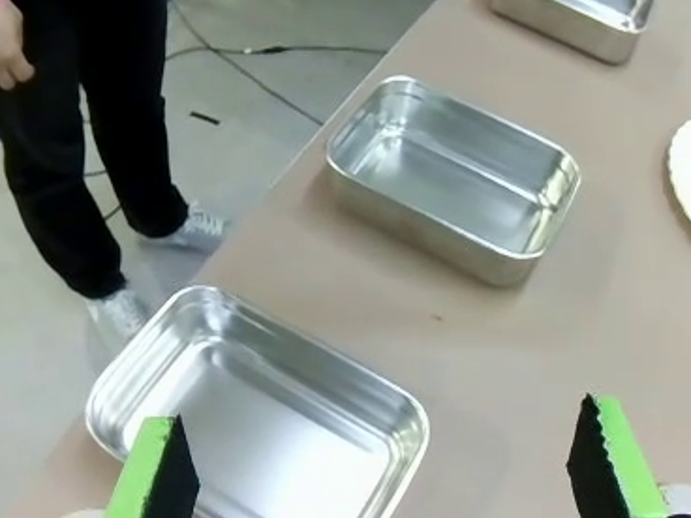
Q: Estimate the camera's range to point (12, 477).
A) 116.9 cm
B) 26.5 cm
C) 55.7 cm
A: A
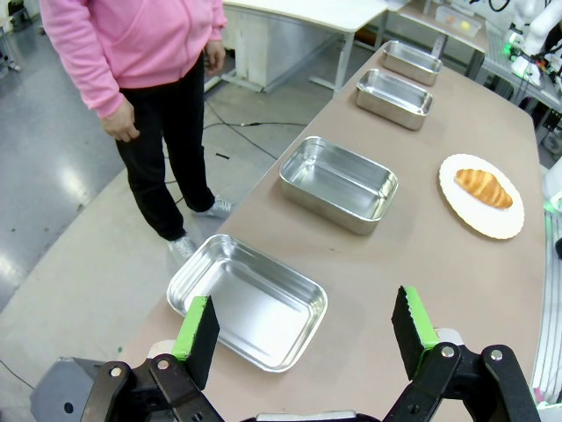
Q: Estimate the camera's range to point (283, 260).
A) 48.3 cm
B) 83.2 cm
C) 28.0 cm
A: A
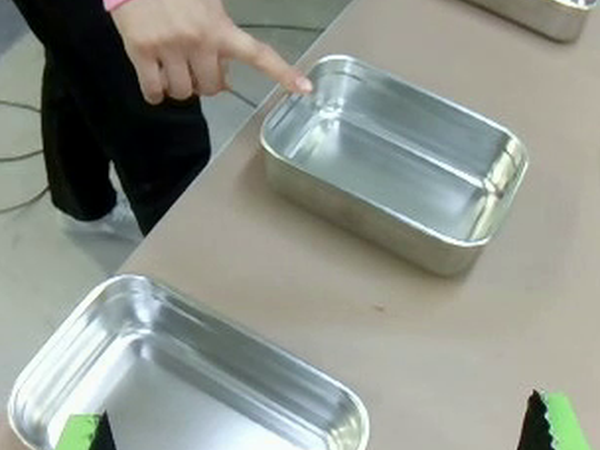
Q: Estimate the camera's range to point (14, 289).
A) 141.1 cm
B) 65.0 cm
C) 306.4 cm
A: A
